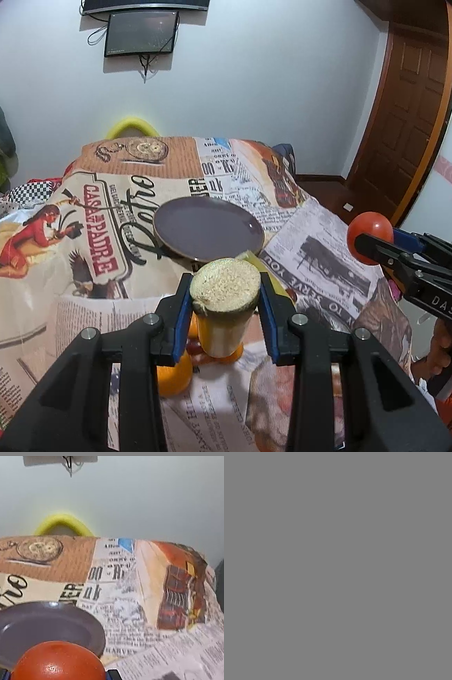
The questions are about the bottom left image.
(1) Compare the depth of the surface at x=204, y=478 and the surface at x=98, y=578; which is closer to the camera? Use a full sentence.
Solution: Between the surface at x=204, y=478 and the surface at x=98, y=578, the one more in the foreground is the surface at x=98, y=578.
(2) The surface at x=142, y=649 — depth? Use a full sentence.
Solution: Along the camera's viewing axis, the surface at x=142, y=649 is 0.35 m out.
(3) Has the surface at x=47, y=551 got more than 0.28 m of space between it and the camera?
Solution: Yes
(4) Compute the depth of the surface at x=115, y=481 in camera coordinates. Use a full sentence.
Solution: The distance between the lens and the surface at x=115, y=481 is 1.32 m.
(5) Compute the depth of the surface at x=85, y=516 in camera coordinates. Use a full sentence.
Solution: The estimated depth of the surface at x=85, y=516 from the camera is 1.40 m.
